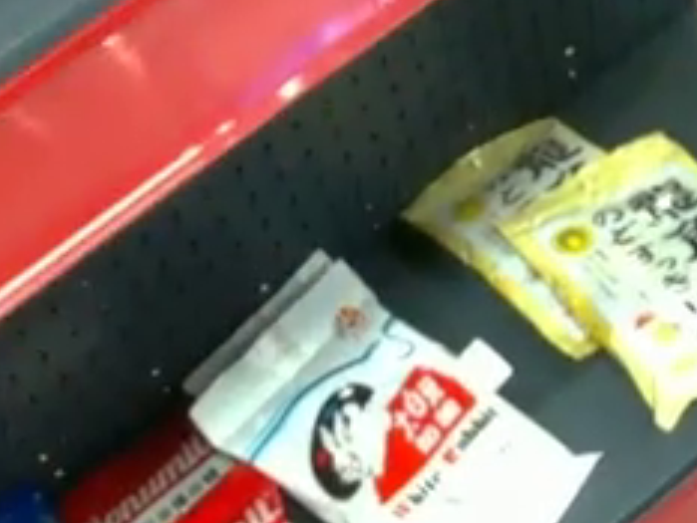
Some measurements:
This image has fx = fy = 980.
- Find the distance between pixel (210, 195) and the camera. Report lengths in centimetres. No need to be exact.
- roughly 64 cm
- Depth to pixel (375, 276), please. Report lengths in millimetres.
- roughly 708 mm
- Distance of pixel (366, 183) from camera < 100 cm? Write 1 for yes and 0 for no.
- 1
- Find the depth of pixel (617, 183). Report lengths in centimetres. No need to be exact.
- roughly 67 cm
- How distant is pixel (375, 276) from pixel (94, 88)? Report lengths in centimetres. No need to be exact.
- roughly 50 cm
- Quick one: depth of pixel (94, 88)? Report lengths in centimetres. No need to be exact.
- roughly 22 cm
